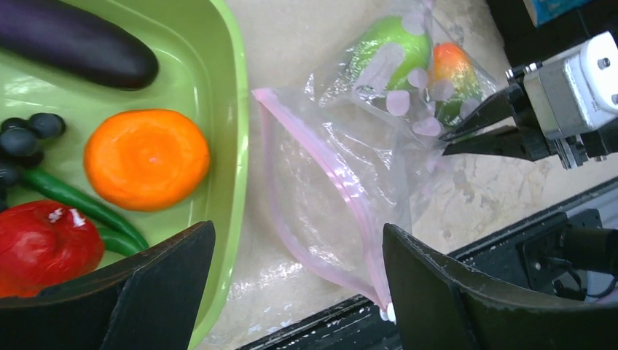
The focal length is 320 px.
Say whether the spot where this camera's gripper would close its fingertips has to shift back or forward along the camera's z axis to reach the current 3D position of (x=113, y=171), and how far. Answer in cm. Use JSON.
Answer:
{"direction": "forward", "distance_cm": 6.4}

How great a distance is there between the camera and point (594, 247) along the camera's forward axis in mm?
424

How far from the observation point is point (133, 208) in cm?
22.4

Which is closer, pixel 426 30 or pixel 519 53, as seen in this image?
pixel 426 30

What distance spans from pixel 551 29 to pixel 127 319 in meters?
0.53

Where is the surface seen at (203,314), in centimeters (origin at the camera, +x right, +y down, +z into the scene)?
(-7.3, 9.3, 21.0)

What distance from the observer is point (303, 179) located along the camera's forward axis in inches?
12.37

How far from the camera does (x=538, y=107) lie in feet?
0.66

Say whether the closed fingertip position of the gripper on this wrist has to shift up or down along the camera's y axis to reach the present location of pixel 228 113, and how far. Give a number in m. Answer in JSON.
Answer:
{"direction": "up", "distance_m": 0.074}

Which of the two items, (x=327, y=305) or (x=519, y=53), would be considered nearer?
(x=327, y=305)

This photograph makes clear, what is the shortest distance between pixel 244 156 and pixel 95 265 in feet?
0.40

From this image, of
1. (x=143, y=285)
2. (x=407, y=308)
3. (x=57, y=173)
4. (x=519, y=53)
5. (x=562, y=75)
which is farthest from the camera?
(x=519, y=53)

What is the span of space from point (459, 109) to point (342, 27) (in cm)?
15.8

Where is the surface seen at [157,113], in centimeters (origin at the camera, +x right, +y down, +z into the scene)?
(-11.4, -4.6, 22.7)

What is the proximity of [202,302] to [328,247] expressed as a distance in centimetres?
13.7

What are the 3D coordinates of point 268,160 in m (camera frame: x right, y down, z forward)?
(-0.043, -0.015, 0.305)

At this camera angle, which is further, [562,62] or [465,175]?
[465,175]

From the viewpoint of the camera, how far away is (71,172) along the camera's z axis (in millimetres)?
246

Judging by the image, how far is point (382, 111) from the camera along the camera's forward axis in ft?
0.95

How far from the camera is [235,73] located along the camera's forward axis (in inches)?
8.84

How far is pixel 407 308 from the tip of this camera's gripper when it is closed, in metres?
0.06

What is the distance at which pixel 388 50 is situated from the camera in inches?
11.45

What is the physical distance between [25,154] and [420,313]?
25.2 centimetres

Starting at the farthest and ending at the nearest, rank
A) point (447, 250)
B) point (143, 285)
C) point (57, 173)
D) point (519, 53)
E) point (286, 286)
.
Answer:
point (519, 53) > point (447, 250) > point (286, 286) > point (57, 173) > point (143, 285)

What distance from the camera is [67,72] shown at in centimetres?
22.6

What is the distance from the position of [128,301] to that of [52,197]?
0.21 metres

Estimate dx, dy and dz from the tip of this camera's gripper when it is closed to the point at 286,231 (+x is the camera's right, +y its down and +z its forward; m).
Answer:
(-0.019, 0.029, 0.160)
